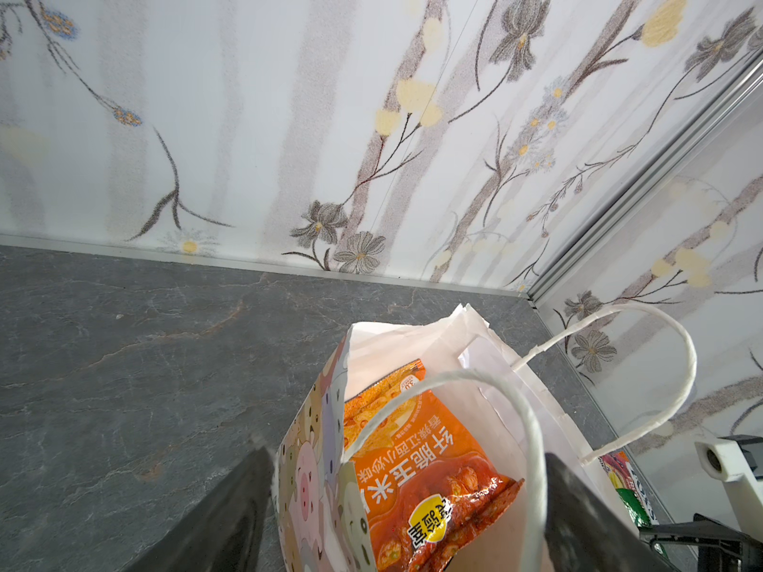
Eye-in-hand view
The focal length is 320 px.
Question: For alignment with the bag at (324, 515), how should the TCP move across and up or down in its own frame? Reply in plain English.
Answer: 1.6 inches left and 3.7 inches down should do it.

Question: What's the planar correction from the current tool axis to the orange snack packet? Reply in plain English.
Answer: You'd go 1.0 inches right and 5.2 inches down.

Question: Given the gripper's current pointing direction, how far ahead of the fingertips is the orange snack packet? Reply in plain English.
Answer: Looks like 2.9 inches.

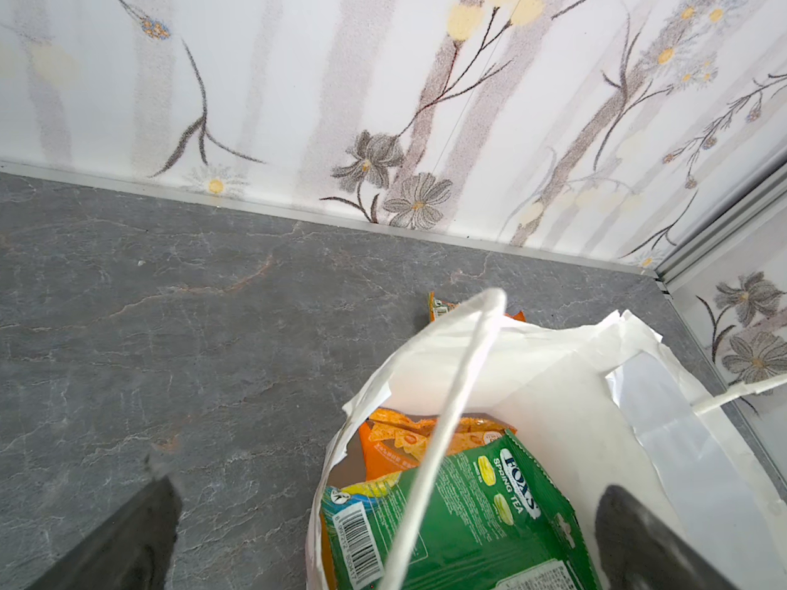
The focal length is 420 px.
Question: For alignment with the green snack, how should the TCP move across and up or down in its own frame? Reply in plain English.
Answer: 2.5 inches right and 6.1 inches down should do it.

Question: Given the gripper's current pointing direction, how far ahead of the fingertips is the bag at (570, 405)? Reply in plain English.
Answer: Looks like 5.6 inches.

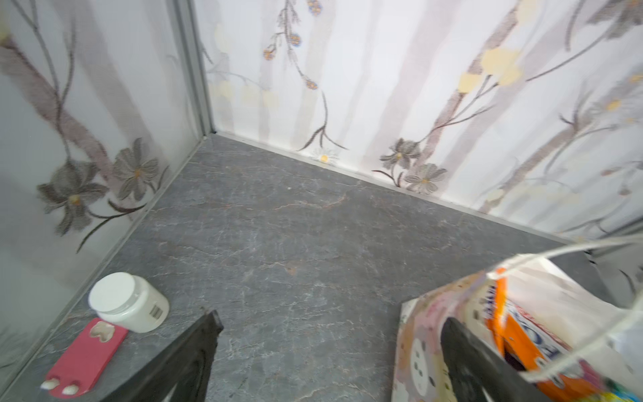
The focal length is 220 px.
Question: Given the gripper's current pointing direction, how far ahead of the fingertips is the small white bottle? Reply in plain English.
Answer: Looks like 4.5 inches.

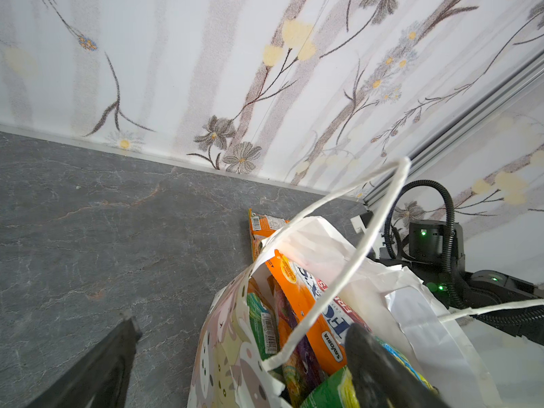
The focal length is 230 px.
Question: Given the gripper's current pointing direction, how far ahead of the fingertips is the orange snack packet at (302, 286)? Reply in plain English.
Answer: Looks like 4.4 inches.

